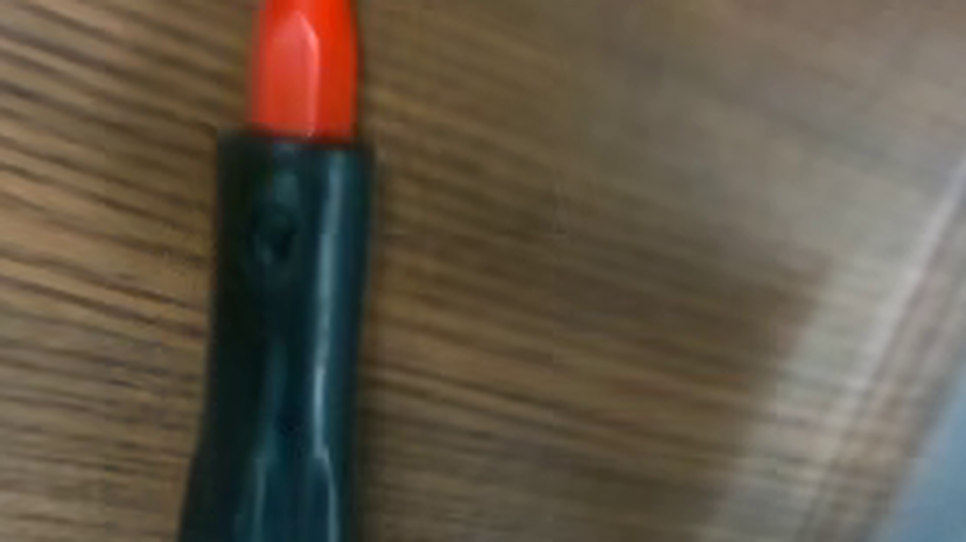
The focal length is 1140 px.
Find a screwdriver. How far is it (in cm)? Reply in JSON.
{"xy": [271, 508], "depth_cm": 13.2}
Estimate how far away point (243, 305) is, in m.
0.126
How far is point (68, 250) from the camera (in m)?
0.134
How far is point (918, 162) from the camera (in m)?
0.164
